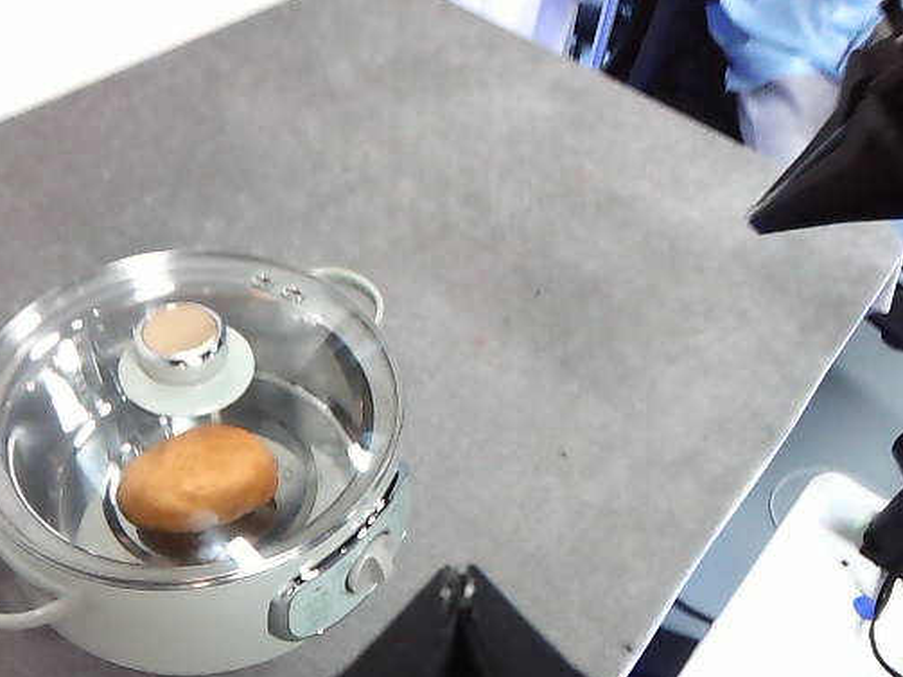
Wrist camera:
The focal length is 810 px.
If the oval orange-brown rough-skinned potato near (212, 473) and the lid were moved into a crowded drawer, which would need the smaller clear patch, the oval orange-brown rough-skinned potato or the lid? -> the oval orange-brown rough-skinned potato
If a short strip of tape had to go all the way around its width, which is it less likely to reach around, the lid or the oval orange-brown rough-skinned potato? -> the lid
